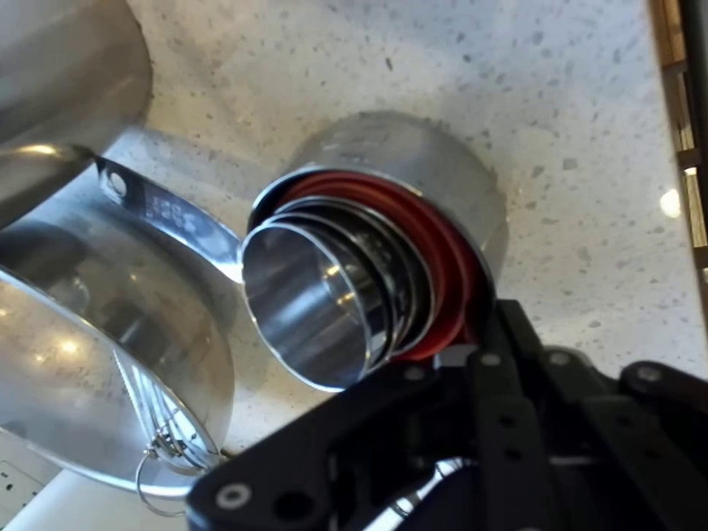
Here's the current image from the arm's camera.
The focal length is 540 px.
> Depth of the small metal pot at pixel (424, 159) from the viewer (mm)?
163 millimetres
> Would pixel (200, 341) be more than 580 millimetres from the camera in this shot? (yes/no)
no
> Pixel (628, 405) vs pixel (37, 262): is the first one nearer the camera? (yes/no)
yes
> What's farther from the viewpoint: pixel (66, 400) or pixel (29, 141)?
pixel (66, 400)
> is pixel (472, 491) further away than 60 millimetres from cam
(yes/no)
yes
